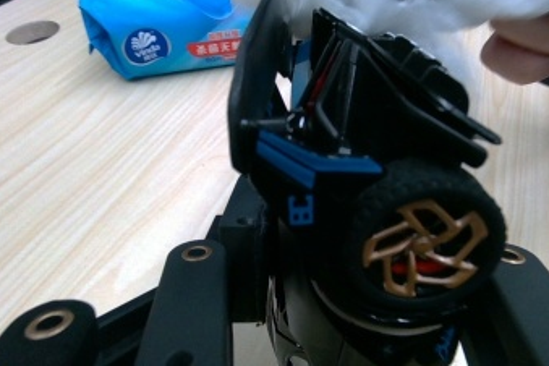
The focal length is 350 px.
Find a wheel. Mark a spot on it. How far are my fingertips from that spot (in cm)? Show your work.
Where the fingertips would meet: at (329, 195), depth: about 11.4 cm
Wheel: at (425, 246), depth: about 6.0 cm
Ahead = object depth - fingertip depth = 6.0 - 11.4 = -5.4 cm
Right of the fingertips: about 1.2 cm
Down from the fingertips: about 0.5 cm
Total distance = sqrt(ahead^2 + right^2 + down^2) = sqrt((-5.4)^2 + 1.2^2 + 0.5^2) = 5.6 cm
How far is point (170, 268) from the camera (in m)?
0.07
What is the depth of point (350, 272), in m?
0.06
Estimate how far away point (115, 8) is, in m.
0.26
